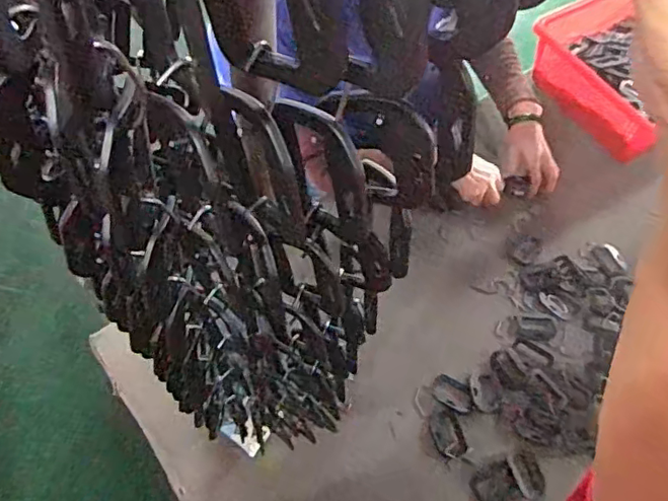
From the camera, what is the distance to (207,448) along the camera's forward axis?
782 millimetres

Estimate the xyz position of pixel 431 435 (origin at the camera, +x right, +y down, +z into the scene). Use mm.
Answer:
(135, 257, 817)

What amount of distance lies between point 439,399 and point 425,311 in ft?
0.419

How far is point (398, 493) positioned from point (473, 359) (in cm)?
21.6

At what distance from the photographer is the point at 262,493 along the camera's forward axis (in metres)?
0.759

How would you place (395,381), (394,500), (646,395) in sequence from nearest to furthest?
(646,395)
(394,500)
(395,381)

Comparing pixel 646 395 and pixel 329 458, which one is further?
pixel 329 458

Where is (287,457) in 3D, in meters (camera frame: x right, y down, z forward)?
(-0.062, 0.275, 0.779)

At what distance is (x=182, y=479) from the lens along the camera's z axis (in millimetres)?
766

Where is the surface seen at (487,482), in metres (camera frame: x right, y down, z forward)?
(0.201, 0.304, 0.774)

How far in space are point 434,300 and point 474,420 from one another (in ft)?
0.588

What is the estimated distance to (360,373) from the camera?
84.6 cm

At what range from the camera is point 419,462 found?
797 millimetres

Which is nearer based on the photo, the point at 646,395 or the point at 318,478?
the point at 646,395

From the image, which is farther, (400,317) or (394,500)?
(400,317)

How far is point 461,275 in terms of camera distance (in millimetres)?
889

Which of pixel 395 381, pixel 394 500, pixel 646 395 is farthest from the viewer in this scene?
pixel 395 381

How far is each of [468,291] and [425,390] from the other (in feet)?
0.532

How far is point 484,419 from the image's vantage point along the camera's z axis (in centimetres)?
82.1

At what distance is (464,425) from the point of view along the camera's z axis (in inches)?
32.35

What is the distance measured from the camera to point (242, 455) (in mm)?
776

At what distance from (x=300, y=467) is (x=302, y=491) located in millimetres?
30

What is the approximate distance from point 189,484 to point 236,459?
6.7 centimetres
